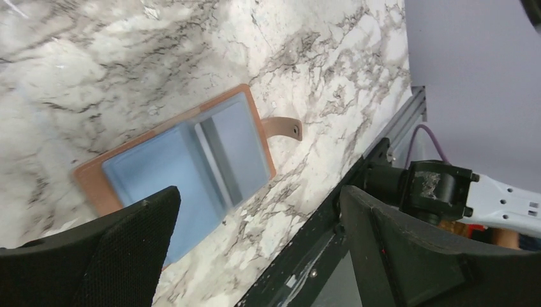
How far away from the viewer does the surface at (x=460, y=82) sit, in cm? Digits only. 57.0
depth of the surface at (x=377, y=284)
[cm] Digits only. 10.1
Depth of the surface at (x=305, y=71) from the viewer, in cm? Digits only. 32.7
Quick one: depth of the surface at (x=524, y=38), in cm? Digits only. 46.7
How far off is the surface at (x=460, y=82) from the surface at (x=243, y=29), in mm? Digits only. 524
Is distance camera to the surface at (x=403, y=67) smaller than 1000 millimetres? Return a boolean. True
